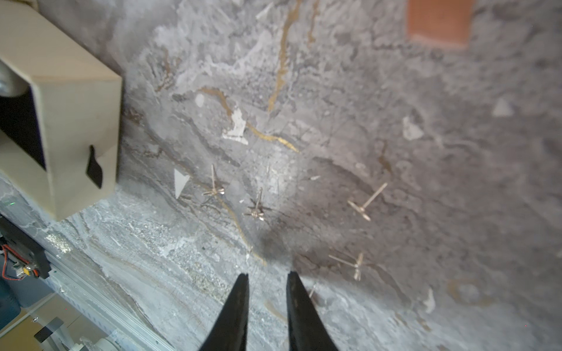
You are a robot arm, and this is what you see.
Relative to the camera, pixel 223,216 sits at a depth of 4.2 inches.
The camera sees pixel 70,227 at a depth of 7.5 inches.
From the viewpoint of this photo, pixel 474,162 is 2.3 inches away.
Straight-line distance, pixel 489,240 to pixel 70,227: 11.7 inches.
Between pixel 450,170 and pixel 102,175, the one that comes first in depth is pixel 450,170.
